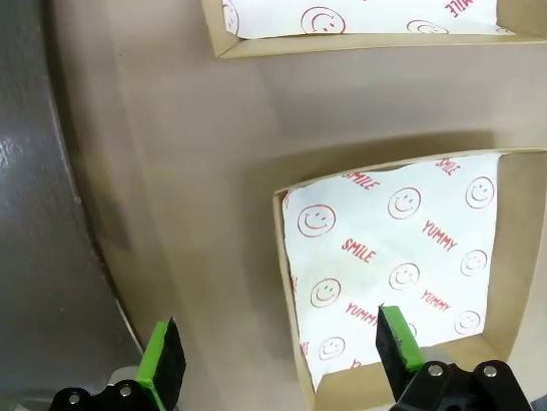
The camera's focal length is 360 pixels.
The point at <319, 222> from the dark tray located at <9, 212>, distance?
16.6 centimetres
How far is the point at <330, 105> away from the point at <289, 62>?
2.6 centimetres
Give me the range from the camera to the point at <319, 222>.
17.3 centimetres
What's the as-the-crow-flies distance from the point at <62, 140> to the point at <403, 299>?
19.6 centimetres
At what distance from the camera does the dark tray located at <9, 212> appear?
16.1 centimetres
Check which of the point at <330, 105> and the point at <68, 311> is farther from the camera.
the point at <68, 311>
